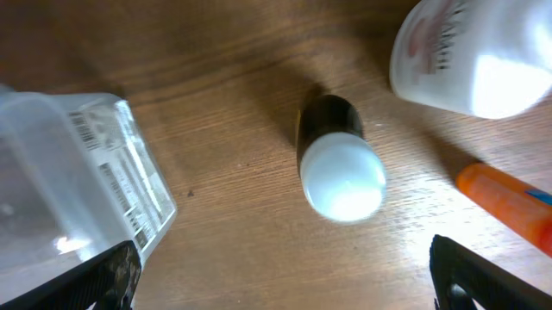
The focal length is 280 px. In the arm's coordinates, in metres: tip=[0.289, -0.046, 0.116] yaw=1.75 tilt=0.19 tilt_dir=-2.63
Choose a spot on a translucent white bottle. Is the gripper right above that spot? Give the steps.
Translucent white bottle: pixel (472, 56)
Going straight down, the gripper lands at: (284, 159)
Error right in the image ≈ 0.072 m
Error up in the image ≈ 0.067 m
Image right, in the arm's axes = (cos(yaw), sin(yaw)) = (cos(1.75), sin(1.75)) = (-0.178, 0.984)
Image up, in the arm's axes = (-sin(yaw), cos(yaw)) = (-0.984, -0.178)
Move = error right × image right + error up × image up = 0.072 × (-0.178, 0.984) + 0.067 × (-0.984, -0.178) = (-0.079, 0.059) m
Target = tip + move = (0.289, -0.046) + (-0.079, 0.059) = (0.210, 0.013) m
Length of the move = √((-0.079)² + 0.059²) = 0.099 m
Lined up (within 0.02 m)? 0.099 ≥ 0.02, so no
